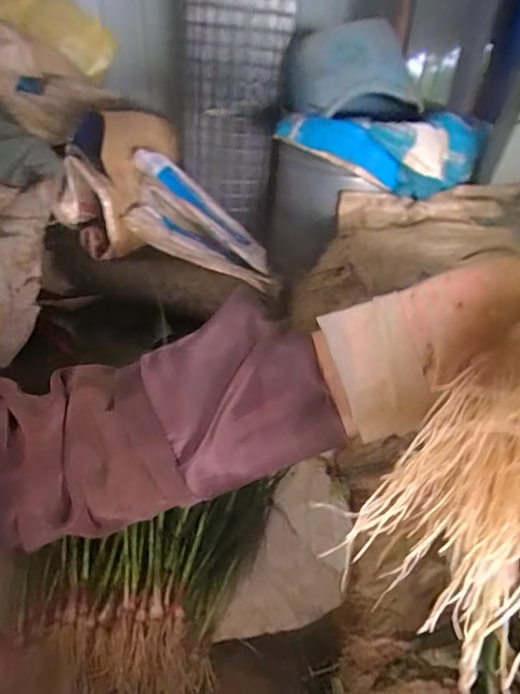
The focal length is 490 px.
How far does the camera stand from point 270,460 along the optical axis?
0.826 ft

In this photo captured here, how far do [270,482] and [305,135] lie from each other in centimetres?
77.6

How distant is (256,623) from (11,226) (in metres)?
0.844

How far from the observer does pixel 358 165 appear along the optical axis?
117.6cm

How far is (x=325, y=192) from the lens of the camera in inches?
48.87

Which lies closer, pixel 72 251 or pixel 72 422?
pixel 72 422

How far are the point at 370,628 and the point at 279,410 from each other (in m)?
0.534

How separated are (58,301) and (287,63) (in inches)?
33.25

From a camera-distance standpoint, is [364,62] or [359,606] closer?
[359,606]

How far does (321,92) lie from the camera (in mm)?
1168

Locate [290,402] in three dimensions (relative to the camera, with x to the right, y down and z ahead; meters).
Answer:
(0.014, 0.027, 0.234)

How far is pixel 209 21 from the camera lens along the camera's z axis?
116.0 centimetres

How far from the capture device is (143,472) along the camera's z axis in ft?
0.832

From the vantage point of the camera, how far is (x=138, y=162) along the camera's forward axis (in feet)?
4.350

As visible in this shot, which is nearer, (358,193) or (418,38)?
(358,193)

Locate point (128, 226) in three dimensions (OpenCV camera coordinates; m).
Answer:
(-0.330, -0.303, 1.232)

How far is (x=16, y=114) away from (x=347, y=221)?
99.3 centimetres

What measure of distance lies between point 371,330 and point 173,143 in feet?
4.307

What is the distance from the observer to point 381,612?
0.635 m

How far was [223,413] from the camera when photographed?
0.786 ft

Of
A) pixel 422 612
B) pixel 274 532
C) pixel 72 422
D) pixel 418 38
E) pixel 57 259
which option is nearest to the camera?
pixel 72 422

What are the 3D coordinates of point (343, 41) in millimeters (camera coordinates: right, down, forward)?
(203, -745, 1196)

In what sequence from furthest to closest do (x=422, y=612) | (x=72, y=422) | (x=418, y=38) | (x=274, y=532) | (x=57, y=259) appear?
(x=418, y=38) → (x=57, y=259) → (x=274, y=532) → (x=422, y=612) → (x=72, y=422)
